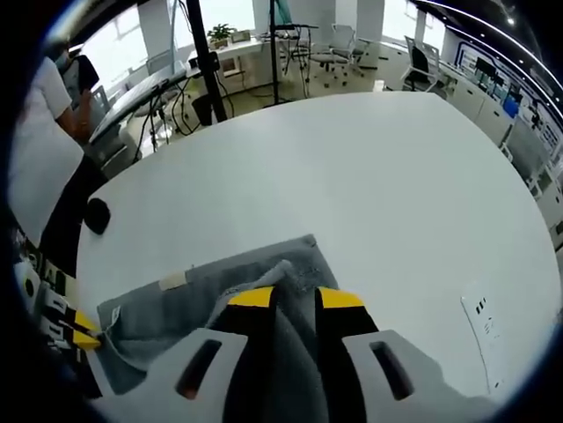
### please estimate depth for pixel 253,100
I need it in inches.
77.2

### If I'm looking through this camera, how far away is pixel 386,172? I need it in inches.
9.3

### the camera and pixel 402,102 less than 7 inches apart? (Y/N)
N.

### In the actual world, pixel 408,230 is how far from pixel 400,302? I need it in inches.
3.4

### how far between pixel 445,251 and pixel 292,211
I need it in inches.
7.9

